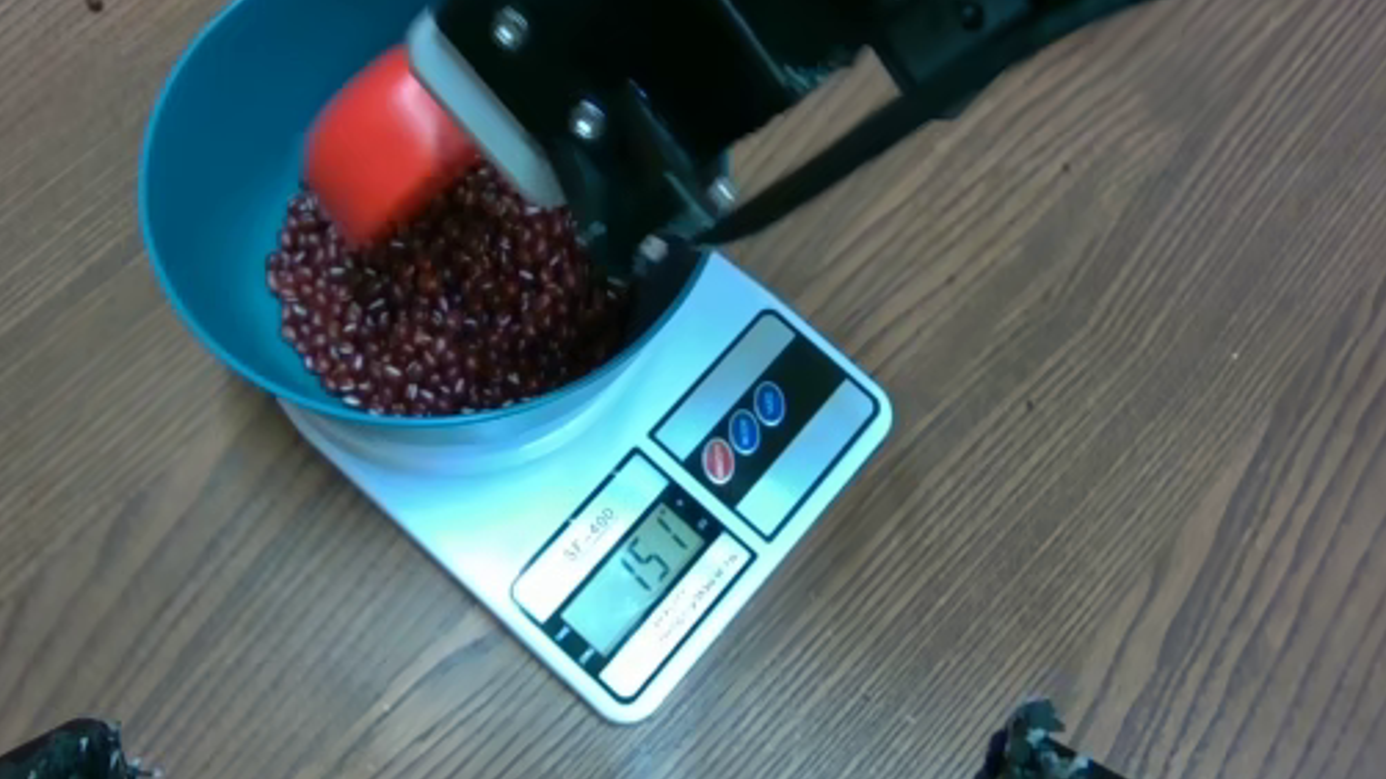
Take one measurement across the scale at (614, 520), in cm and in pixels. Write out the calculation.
Real size ≈ 15.0 cm
Edge pixels: (454, 575), (731, 267)
Apparent size = √((731 - 454)² + (575 - 267)²) = 414 px
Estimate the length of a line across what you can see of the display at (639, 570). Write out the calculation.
Real size ≈ 5.2 cm
Edge pixels: (582, 637), (683, 521)
Apparent size = √((683 - 582)² + (637 - 521)²) = 154 px
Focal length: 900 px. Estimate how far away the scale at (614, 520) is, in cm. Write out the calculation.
Distance from the camera = focal length × real size / apparent size = 900 × 15.0 / 414 = 32.6 cm
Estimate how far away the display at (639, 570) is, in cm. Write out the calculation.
Distance from the camera = focal length × real size / apparent size = 900 × 5.2 / 154 = 30.4 cm
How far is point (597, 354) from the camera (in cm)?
29.4
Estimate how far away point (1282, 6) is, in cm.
39.8
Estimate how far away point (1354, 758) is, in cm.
29.8
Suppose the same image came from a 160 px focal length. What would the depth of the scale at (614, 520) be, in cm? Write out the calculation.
Distance from the camera = focal length × real size / apparent size = 160 × 15.0 / 414 = 5.8 cm
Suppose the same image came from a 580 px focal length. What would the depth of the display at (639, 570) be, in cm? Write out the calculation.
Distance from the camera = focal length × real size / apparent size = 580 × 5.2 / 154 = 19.6 cm
